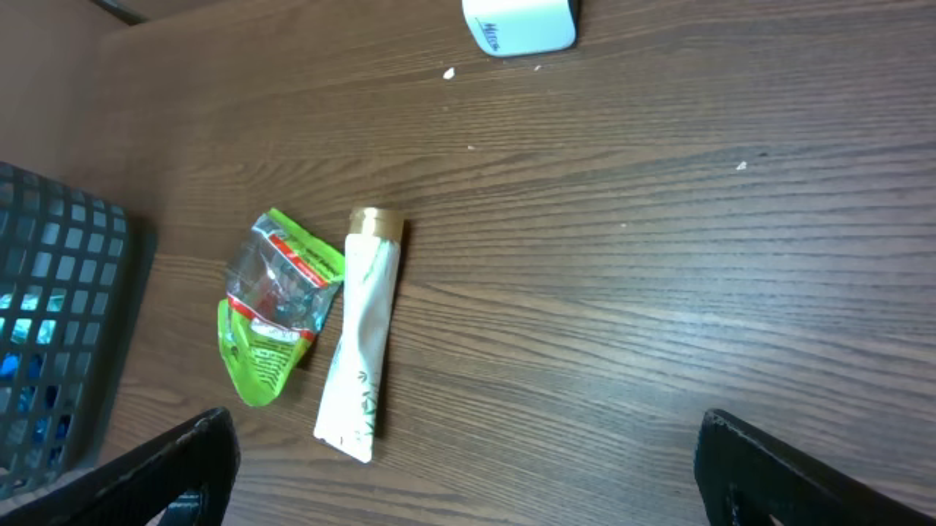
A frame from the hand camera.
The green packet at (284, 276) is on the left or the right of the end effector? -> Left
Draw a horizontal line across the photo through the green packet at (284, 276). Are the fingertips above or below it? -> Below
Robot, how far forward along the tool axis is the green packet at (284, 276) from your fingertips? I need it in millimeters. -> 339 mm
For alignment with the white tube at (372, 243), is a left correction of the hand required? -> Yes
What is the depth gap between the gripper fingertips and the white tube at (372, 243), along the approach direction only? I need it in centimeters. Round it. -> 30 cm
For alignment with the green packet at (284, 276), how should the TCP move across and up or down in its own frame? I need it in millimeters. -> 177 mm left, 134 mm down
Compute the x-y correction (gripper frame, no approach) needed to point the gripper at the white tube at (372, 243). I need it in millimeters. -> 80 mm left, 84 mm down
